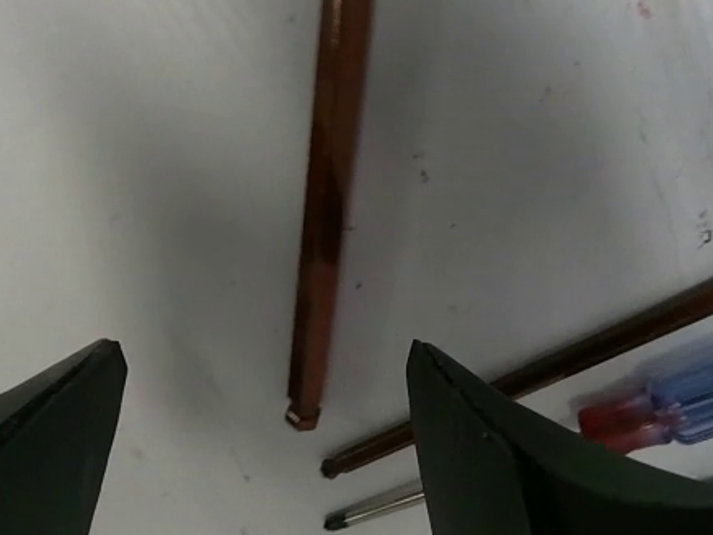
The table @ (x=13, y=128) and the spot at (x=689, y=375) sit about 17.9 cm from each other.
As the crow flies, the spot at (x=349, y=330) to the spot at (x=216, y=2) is 8.9 cm.
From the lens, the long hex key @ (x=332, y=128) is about 14.2 cm away.
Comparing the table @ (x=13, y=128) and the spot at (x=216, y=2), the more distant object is the table @ (x=13, y=128).
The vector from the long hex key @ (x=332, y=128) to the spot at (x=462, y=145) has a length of 2.9 cm.
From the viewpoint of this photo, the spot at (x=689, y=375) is 15.7 cm away.
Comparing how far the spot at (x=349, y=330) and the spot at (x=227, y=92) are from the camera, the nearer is the spot at (x=227, y=92).
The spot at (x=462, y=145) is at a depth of 14.3 cm.
